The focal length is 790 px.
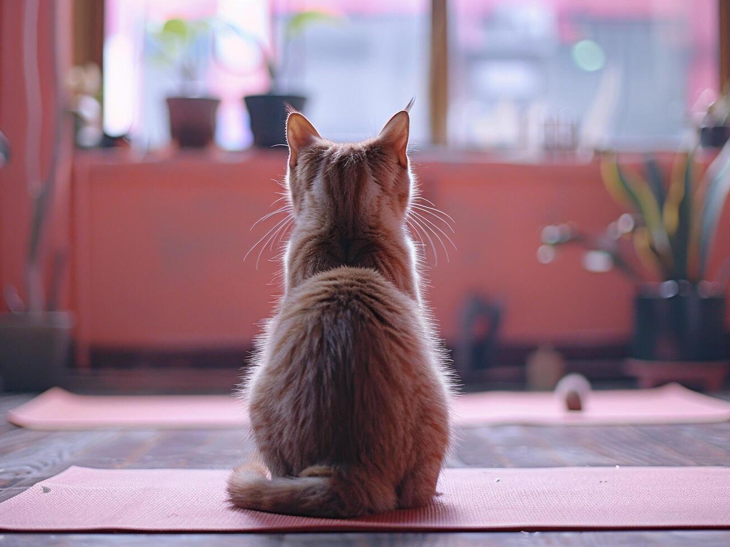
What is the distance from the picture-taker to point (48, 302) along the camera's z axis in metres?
3.05

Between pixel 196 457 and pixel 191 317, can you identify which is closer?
pixel 196 457

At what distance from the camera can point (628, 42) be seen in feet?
11.8

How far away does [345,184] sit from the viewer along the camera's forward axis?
3.97 ft

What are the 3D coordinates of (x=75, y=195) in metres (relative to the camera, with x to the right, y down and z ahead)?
(-1.17, -0.32, 3.18)

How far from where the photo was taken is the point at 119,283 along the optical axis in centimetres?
320

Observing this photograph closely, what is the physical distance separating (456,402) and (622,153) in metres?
1.58

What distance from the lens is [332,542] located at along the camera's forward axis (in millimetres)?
984

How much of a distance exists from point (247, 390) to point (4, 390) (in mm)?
1906

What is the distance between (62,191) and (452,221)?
1578 millimetres

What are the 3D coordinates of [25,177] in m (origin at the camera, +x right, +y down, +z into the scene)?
(-1.35, -0.38, 3.12)

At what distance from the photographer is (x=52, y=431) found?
1933 mm

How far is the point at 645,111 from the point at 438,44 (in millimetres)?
980

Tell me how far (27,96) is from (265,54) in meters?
0.96

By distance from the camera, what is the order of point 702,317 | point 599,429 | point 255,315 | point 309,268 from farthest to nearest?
point 255,315, point 702,317, point 599,429, point 309,268

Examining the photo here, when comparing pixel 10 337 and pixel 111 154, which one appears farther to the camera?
pixel 111 154

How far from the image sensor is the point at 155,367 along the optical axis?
10.5 feet

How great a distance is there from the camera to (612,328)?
3.28m

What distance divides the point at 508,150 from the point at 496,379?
104cm

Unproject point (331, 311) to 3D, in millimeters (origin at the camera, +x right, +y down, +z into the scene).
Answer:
(-47, 54, 1107)

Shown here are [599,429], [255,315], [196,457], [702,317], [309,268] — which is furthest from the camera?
[255,315]

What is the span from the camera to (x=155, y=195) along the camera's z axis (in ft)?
10.5
